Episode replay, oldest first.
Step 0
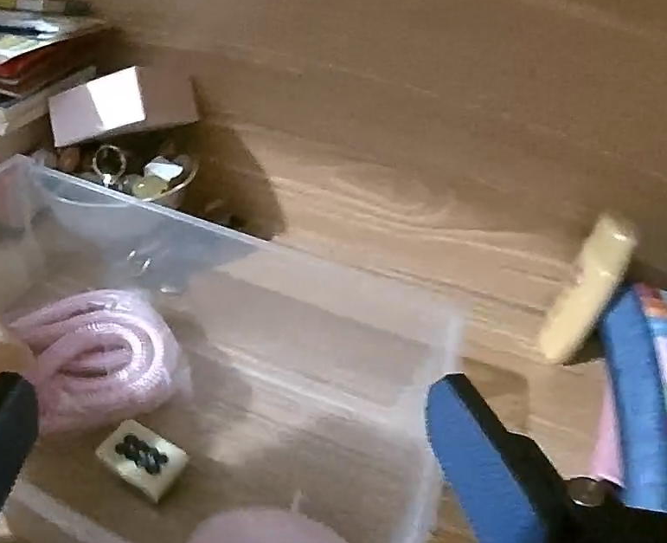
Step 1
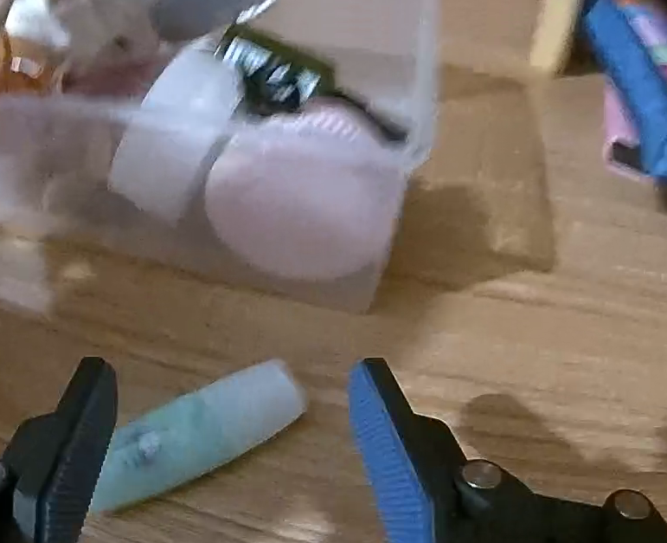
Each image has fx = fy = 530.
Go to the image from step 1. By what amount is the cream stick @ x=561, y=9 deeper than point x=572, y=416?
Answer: 12.6 cm.
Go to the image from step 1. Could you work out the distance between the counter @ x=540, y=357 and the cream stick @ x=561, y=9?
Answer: 23.6 cm.
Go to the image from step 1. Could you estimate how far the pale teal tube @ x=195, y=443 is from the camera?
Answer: 14.2 cm.
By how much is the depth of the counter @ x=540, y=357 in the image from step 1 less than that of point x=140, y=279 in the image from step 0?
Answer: 9.9 cm.
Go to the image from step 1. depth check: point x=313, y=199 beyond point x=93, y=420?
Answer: Yes.
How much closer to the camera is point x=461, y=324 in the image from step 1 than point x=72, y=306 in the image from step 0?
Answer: 5.2 cm.
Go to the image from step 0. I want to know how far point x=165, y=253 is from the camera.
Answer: 26.5 cm.
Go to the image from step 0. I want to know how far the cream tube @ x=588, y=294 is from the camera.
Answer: 29.9 cm.
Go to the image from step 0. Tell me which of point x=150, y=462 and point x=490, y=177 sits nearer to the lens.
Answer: Point x=150, y=462.
